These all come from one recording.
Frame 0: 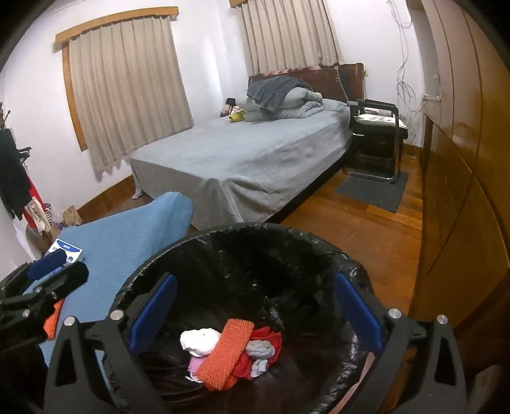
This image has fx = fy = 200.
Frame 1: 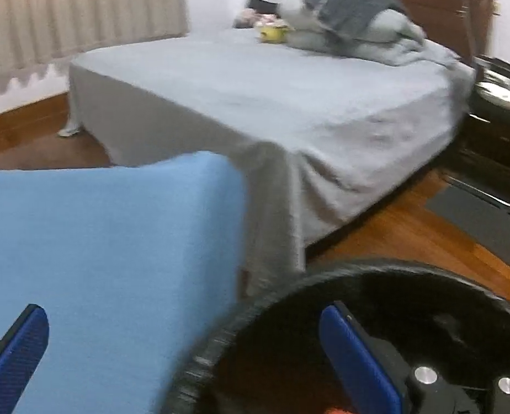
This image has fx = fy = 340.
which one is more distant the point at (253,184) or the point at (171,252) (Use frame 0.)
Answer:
the point at (253,184)
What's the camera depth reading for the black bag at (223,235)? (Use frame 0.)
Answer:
0.330 m
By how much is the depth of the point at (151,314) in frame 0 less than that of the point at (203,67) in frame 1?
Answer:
1.152 m
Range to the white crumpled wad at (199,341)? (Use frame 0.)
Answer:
0.282 m
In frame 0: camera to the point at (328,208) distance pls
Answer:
1.173 m
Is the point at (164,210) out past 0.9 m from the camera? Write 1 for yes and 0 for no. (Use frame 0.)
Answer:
0
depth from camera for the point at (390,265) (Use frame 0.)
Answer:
0.745 m
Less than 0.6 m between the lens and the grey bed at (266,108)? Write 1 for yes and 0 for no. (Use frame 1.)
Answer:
0
